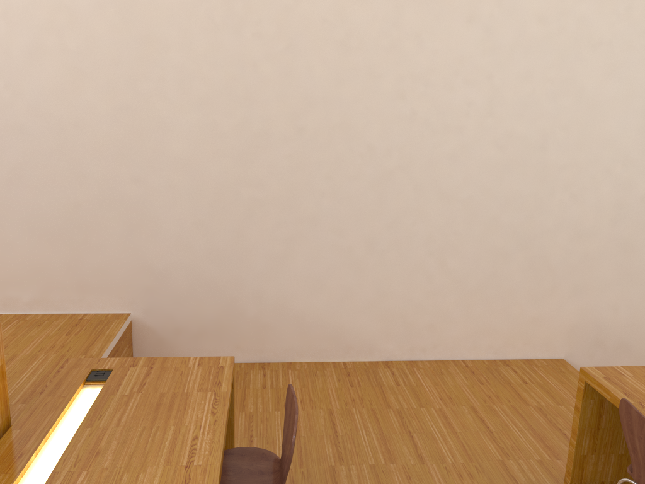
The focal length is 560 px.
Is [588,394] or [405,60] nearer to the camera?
[588,394]

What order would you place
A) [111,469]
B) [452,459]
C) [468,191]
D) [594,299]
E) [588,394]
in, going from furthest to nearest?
[594,299], [468,191], [452,459], [588,394], [111,469]

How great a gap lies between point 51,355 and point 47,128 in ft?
4.63

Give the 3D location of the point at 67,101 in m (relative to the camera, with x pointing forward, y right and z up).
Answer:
(3.48, -1.59, 0.87)

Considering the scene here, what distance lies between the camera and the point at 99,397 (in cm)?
221

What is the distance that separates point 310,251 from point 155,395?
1793mm

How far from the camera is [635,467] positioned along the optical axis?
83.5 inches

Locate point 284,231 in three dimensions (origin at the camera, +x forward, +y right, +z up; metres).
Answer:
(3.80, -0.26, 0.07)

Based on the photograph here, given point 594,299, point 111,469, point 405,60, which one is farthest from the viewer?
point 594,299

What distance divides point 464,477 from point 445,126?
85.8 inches

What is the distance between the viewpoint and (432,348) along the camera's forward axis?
13.4 feet

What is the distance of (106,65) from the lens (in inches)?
136

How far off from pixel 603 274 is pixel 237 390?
275 cm

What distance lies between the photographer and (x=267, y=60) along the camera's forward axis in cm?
354

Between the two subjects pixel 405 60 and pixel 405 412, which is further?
pixel 405 60

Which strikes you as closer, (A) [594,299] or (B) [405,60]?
(B) [405,60]

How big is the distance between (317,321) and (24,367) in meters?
1.84

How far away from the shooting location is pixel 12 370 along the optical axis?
2.91 m

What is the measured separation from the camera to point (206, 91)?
3547mm

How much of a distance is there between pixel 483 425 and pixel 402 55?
2.34 metres

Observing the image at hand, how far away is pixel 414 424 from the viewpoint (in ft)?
10.6

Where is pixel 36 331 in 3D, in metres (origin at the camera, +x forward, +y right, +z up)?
(3.45, -1.77, -0.55)

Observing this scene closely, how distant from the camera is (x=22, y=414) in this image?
2071 mm
